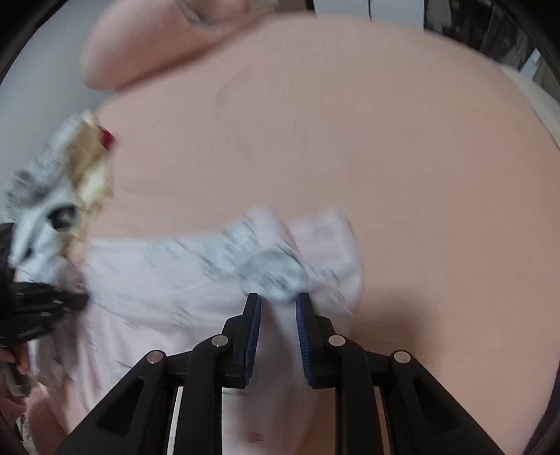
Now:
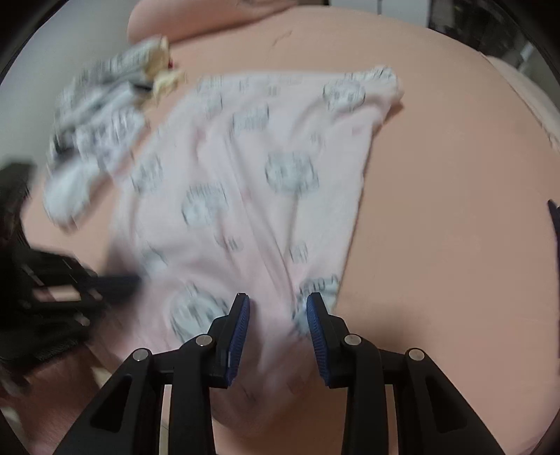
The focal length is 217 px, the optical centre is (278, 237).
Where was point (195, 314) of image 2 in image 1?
out of view
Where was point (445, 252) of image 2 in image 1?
out of view
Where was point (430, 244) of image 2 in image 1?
out of view
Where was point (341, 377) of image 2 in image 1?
on the gripper
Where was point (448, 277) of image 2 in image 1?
out of view
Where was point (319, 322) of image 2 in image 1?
on the gripper
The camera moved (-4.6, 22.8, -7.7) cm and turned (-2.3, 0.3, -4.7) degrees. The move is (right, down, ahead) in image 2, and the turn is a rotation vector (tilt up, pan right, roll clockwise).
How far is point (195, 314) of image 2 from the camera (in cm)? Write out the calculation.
Match in image 1: out of view, so can't triangulate
Depth by eye ≈ 13.1 cm
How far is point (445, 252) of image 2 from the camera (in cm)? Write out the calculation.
Match in image 1: out of view, so can't triangulate
Depth by eye ≈ 13.2 cm
